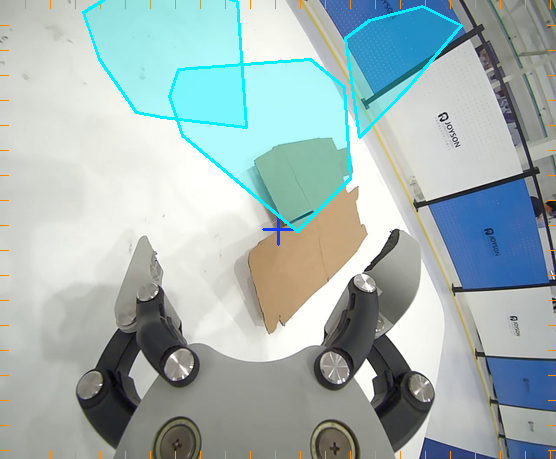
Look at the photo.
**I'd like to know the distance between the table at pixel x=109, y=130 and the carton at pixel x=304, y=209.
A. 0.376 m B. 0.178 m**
B. 0.178 m

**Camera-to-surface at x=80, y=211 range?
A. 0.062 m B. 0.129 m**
B. 0.129 m

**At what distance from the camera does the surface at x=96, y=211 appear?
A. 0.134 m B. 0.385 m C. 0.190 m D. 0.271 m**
A. 0.134 m

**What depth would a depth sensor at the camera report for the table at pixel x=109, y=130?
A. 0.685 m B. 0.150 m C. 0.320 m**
B. 0.150 m

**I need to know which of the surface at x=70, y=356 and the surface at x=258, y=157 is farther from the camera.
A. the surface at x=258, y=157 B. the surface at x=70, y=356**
A. the surface at x=258, y=157

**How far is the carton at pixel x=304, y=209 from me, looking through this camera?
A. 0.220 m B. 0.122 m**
A. 0.220 m

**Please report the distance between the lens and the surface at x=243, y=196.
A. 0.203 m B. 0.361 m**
A. 0.203 m

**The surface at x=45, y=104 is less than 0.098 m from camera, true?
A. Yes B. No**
B. No

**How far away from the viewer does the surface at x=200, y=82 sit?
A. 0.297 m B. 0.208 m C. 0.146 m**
B. 0.208 m

